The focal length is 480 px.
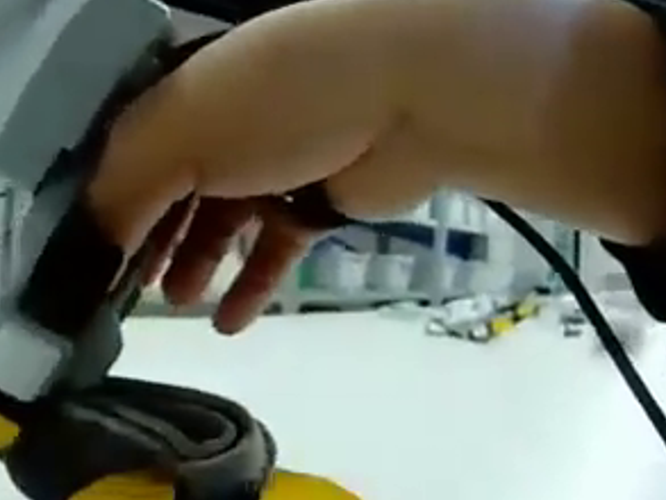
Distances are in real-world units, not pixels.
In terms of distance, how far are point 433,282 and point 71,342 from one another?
12.585 feet

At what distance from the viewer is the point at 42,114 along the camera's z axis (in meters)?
0.097

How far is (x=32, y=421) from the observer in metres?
0.127

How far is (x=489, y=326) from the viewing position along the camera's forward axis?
3.483ft

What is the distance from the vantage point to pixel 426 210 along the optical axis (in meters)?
3.784

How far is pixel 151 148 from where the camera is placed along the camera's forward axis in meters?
0.109

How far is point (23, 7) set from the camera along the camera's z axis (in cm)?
9.0

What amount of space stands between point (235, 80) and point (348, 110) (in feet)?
0.093

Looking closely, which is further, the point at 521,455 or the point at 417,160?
the point at 521,455

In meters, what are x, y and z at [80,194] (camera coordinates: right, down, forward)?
(-0.060, -0.014, 0.105)

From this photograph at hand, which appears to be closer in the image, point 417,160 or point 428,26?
point 428,26

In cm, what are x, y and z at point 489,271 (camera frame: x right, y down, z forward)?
(164.2, 21.4, 483.0)

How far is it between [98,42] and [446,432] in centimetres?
47.7

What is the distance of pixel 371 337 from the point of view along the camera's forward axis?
1.067 metres

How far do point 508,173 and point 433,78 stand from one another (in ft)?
0.101

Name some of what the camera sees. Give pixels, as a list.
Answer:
- dark grey fabric towel (144, 442)

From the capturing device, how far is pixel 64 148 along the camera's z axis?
0.104 meters

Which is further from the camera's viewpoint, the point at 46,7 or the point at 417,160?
the point at 417,160
